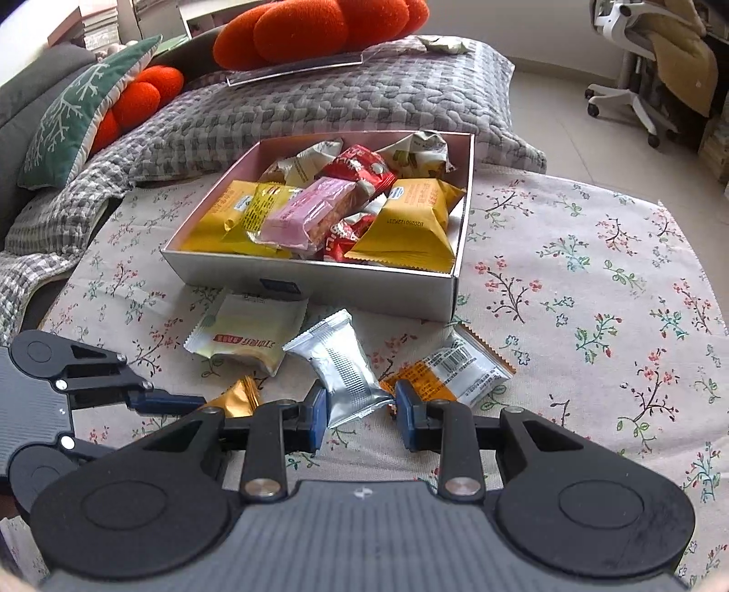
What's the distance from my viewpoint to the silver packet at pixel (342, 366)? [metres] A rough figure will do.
0.14 metres

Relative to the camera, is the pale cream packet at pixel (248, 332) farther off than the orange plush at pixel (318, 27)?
Nope

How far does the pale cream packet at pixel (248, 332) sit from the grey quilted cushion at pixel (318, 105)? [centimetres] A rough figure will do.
29 centimetres

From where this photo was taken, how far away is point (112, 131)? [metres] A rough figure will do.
0.50 metres

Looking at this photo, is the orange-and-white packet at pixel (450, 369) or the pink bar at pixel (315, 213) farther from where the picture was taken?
The pink bar

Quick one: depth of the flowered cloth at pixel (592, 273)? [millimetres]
234 millimetres

